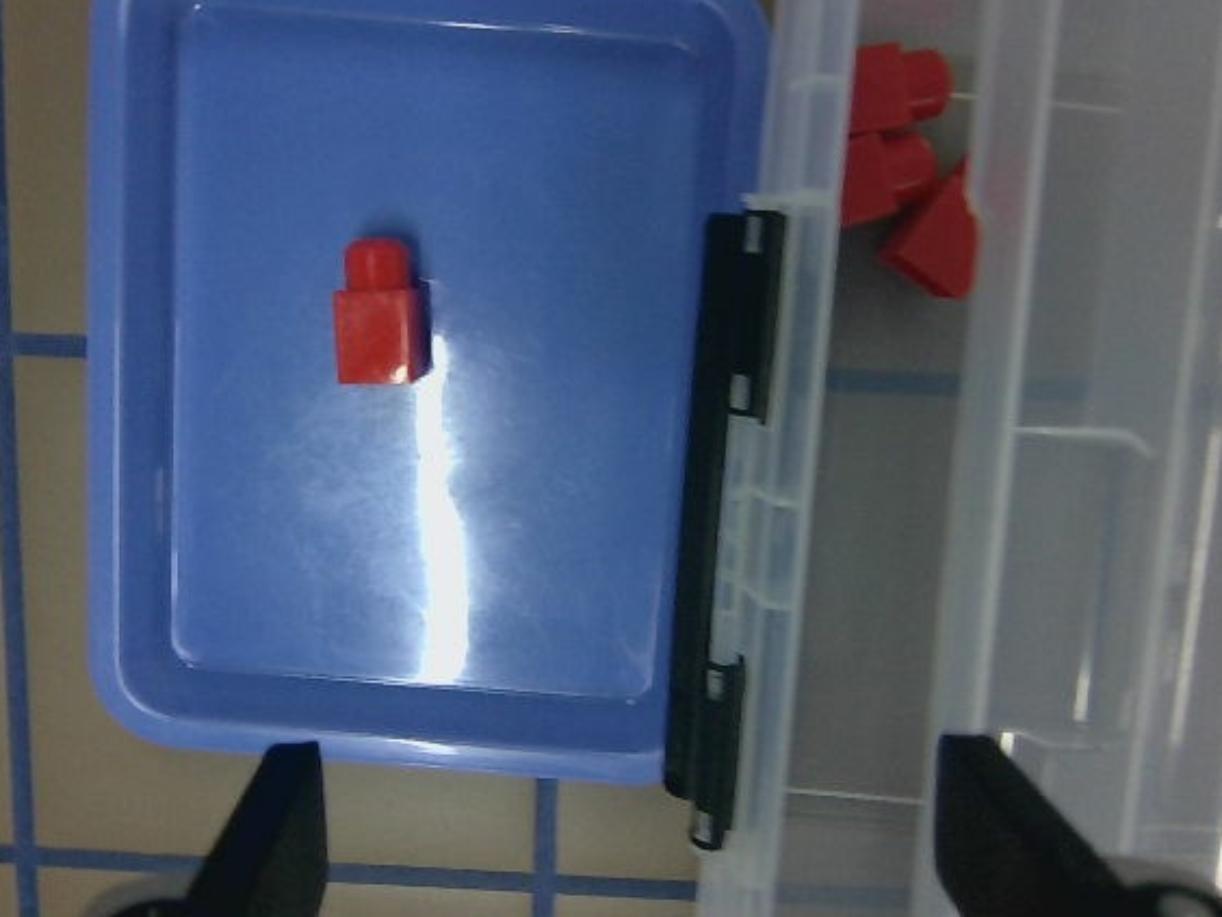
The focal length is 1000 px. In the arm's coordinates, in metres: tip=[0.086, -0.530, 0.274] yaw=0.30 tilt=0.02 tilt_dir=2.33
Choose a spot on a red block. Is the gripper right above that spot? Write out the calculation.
Red block: at (378, 311)
Going straight down, the gripper lands at: (586, 475)
Offset right in the image ≈ -0.081 m
Offset up in the image ≈ 0.072 m
Image right, in the arm's axes = (cos(yaw), sin(yaw)) = (cos(0.30), sin(0.30)) = (0.955, 0.296)
Image up, in the arm's axes = (-sin(yaw), cos(yaw)) = (-0.296, 0.955)
Move = offset right * image right + offset up * image up = -0.081 * (0.955, 0.296) + 0.072 * (-0.296, 0.955) = (-0.099, 0.045) m
New position = tip + move = (0.086, -0.530) + (-0.099, 0.045) = (-0.013, -0.485) m
Length of the move = sqrt((-0.099)^2 + 0.045^2) = 0.109 m
Lined up (within 0.02 m)? 0.109 >= 0.02, so no
